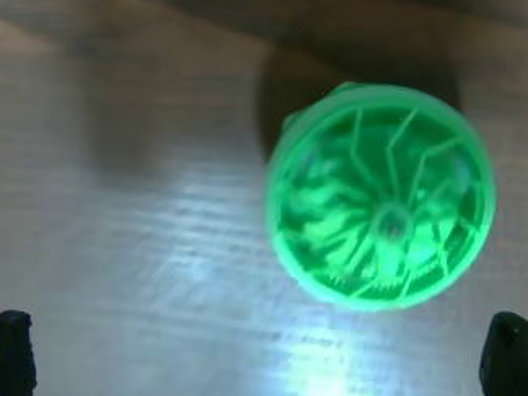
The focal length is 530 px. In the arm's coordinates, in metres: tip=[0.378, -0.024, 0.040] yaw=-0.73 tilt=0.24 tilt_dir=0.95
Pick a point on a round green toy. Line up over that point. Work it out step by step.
Round green toy: pixel (380, 196)
Spot straight below the gripper: (251, 236)
Gap right in the picture ≈ 0.027 m
Gap up in the picture ≈ 0.022 m
Picture right, in the arm's axes = (cos(yaw), sin(yaw)) = (cos(-0.73), sin(-0.73)) = (0.745, -0.667)
Picture up, in the arm's axes = (-sin(yaw), cos(yaw)) = (0.667, 0.745)
Move = gap right × picture right + gap up × picture up = 0.027 × (0.745, -0.667) + 0.022 × (0.667, 0.745) = (0.035, -0.002) m
New position = tip + move = (0.378, -0.024) + (0.035, -0.002) = (0.413, -0.026) m
Length of the move = √(0.035² + (-0.002)²) = 0.035 m
Already lined up (within 0.02 m)? 0.035 ≥ 0.02, so no
